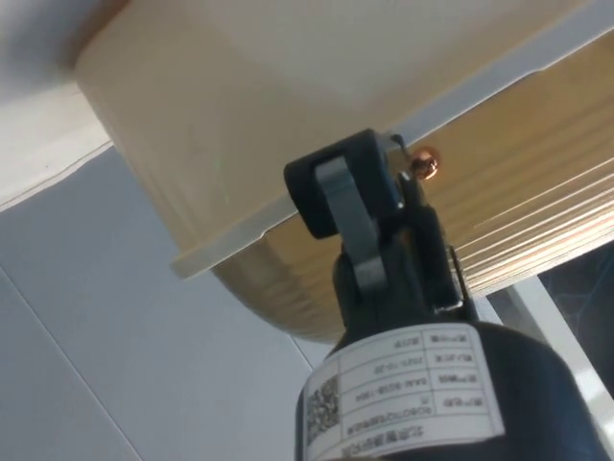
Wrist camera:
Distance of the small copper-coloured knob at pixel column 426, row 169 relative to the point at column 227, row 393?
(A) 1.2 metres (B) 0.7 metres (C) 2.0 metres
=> (A)
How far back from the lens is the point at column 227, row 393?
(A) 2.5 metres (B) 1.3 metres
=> (B)
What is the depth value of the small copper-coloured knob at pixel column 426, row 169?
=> 0.3 metres
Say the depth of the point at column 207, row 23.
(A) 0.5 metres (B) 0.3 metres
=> (B)
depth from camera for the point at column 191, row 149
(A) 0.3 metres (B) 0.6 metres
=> (A)
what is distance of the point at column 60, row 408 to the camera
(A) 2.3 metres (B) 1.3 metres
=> (B)
